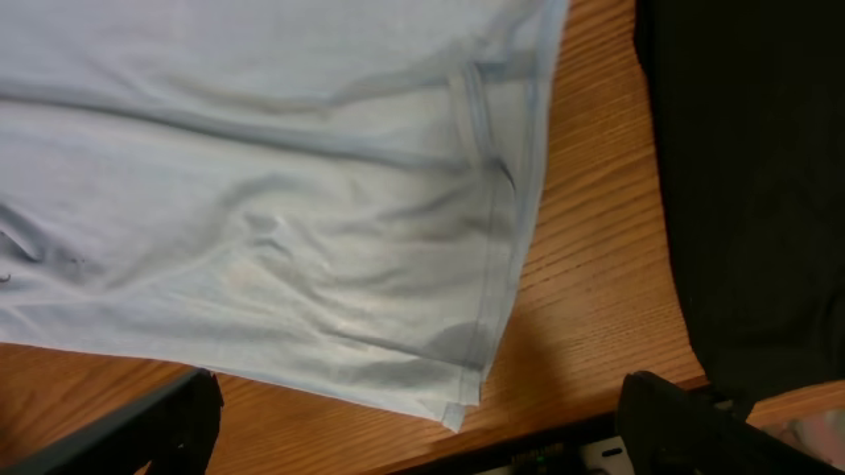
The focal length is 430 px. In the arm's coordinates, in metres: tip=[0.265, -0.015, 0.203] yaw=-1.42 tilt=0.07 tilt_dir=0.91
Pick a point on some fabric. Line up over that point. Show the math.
Fabric: at (273, 153)
Spot straight below the gripper: (435, 172)
Offset right in the image: about -0.112 m
Offset up in the image: about 0.011 m
Image right, in the arm's axes = (cos(yaw), sin(yaw)) = (cos(-1.42), sin(-1.42)) = (0.150, -0.989)
Image up, in the arm's axes = (-sin(yaw), cos(yaw)) = (0.989, 0.150)
Move = offset right * image right + offset up * image up = -0.112 * (0.150, -0.989) + 0.011 * (0.989, 0.150) = (-0.006, 0.112) m
Target = tip + move = (0.265, -0.015) + (-0.006, 0.112) = (0.259, 0.097) m
Distance to move = sqrt((-0.006)^2 + 0.112^2) = 0.112 m
Lined up before moving (within 0.02 m)? 0.112 >= 0.02, so no
